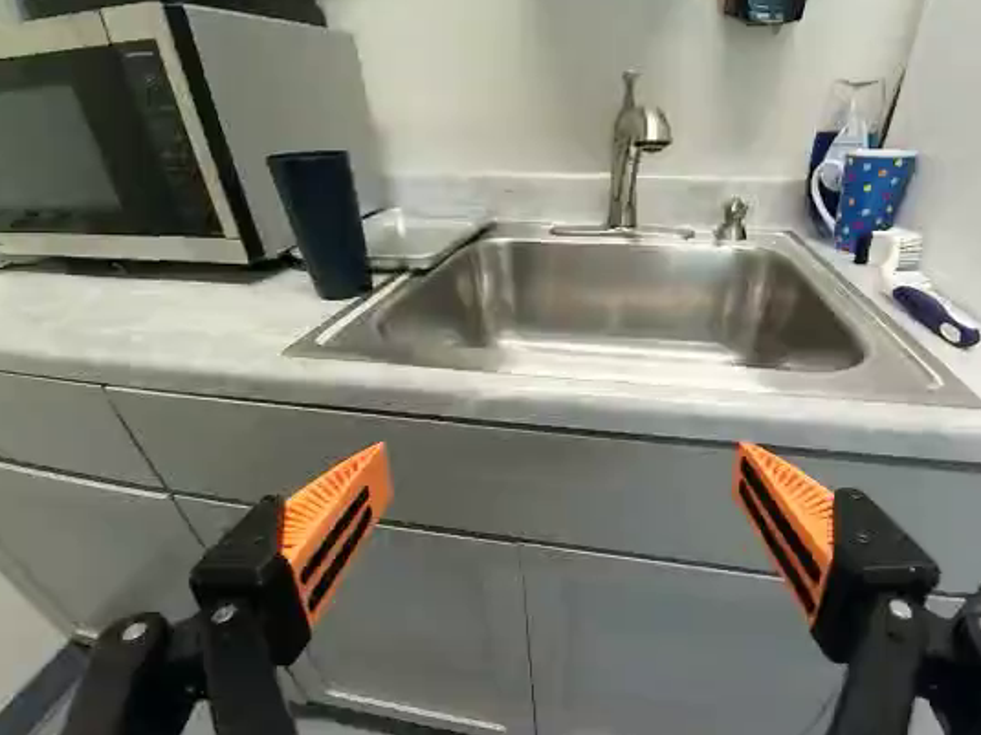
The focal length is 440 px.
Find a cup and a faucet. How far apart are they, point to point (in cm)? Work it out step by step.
Cup: at (877, 175), depth ≈ 61.1 cm
Faucet: at (640, 127), depth ≈ 54.1 cm
Difference in the image plane ≈ 35.2 cm
Depth difference = 61.1 - 54.1 = 7.0 cm
Distance = sqrt(difference in the image plane^2 + depth difference^2) = sqrt(35.2^2 + 7.0^2) = 35.9 cm
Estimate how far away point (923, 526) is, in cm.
37.7
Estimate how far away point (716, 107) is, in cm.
77.0
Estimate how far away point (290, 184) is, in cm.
47.6
